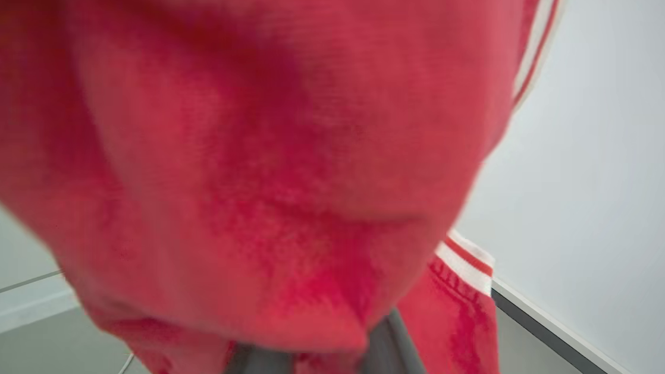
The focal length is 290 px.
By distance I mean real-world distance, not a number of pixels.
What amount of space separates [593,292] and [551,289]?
7.8 centimetres

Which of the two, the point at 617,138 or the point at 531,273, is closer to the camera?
the point at 617,138

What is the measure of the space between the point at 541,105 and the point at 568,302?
0.404 m

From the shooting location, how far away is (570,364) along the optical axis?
548 millimetres

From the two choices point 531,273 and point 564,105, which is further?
point 531,273

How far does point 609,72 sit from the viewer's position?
17.66 inches

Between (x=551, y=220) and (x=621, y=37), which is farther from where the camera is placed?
(x=551, y=220)

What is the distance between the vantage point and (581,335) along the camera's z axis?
563mm

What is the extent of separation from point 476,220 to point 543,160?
21.7 centimetres

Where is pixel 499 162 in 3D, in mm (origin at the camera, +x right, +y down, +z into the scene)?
(364, -54, 639)

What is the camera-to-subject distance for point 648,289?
0.459 meters

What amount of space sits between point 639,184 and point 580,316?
29.3 cm

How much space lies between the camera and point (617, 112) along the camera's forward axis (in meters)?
0.452

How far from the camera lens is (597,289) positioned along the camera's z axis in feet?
1.734

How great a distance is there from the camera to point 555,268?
1.931 ft

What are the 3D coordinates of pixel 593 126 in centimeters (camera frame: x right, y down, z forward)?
(43.5, -10.1, 48.4)

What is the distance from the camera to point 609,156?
47.4cm

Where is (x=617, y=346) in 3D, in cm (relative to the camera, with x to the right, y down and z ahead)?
(54.5, 30.3, 51.2)

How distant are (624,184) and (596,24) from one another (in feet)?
0.842

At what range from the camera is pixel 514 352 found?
0.573 metres

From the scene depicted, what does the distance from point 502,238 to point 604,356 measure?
0.294 meters
